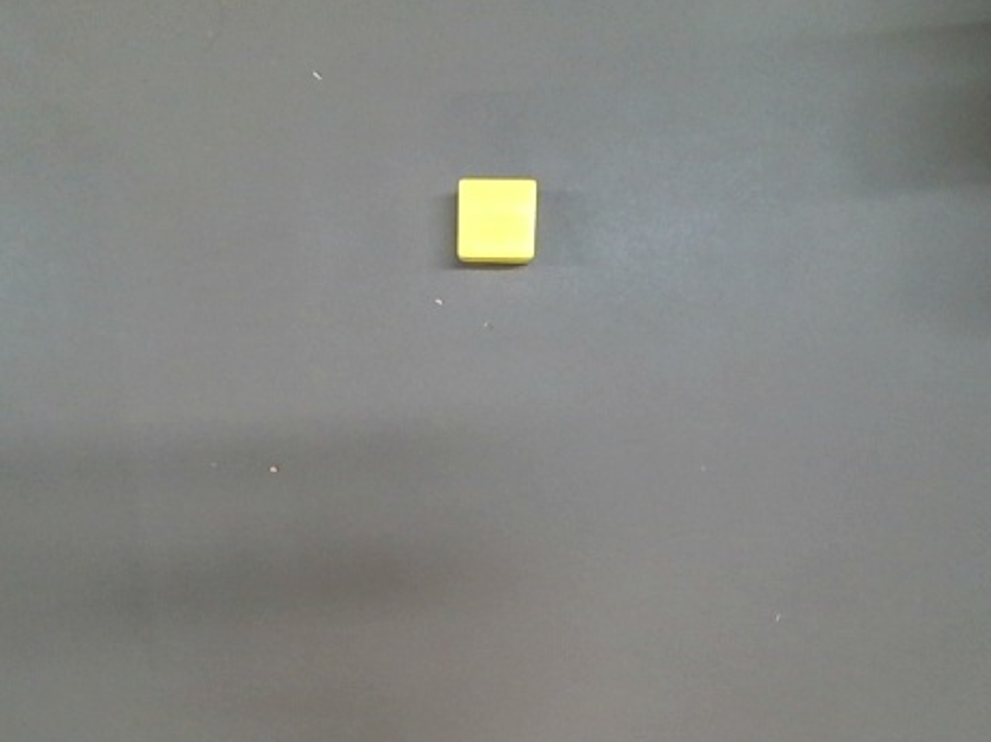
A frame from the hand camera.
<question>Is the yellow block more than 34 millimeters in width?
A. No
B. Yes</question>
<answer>B</answer>
